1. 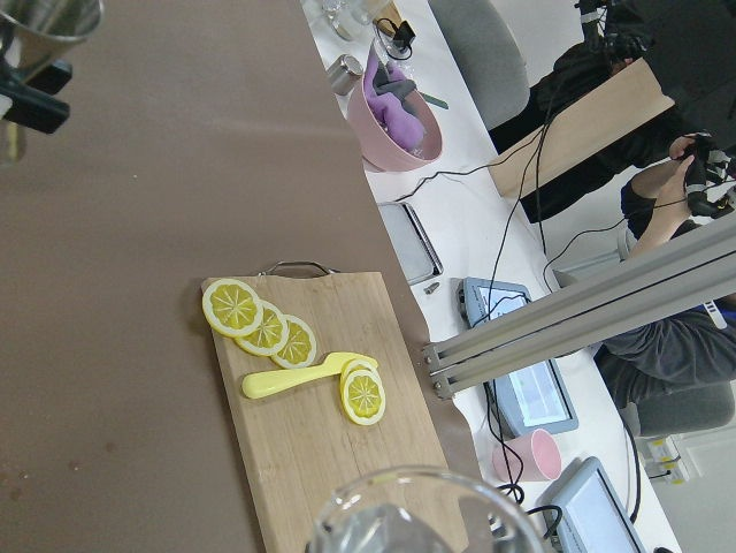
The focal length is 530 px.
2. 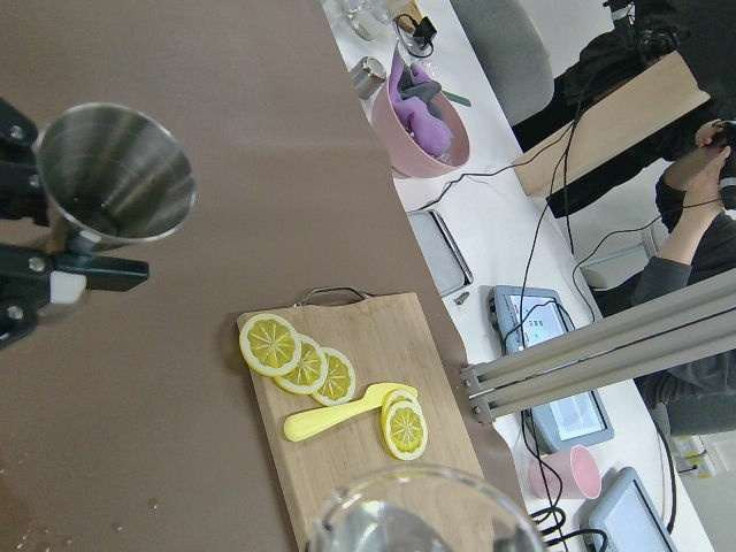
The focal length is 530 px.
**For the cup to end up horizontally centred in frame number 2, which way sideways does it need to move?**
Left

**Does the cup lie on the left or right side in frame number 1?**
Right

